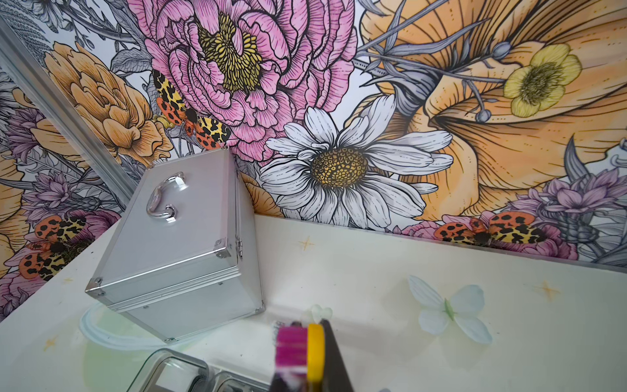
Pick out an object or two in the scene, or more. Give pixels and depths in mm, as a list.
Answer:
- silver case (183, 244): 265 mm
- yellow toothbrush (315, 353): 71 mm

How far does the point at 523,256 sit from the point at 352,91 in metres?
0.381

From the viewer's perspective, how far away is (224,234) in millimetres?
266

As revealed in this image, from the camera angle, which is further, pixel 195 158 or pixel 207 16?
pixel 195 158

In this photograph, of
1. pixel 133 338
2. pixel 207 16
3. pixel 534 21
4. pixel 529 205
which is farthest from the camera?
pixel 133 338

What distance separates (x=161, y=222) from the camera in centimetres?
29.8

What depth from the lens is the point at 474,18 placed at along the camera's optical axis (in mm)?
219

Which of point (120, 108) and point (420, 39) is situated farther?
point (120, 108)

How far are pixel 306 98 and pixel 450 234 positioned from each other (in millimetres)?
344

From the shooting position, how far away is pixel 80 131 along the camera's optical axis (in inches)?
20.54

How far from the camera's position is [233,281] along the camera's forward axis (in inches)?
11.34

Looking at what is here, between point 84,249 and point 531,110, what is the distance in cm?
92.9

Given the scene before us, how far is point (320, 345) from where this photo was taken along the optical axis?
0.074m

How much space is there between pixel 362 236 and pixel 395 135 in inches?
7.63

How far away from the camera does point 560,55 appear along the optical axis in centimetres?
21.7

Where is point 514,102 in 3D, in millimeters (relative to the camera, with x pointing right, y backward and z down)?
(237, -252, -110)

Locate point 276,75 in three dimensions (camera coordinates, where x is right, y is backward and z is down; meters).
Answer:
(-0.045, -0.315, -0.173)

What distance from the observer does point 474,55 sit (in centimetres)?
23.6
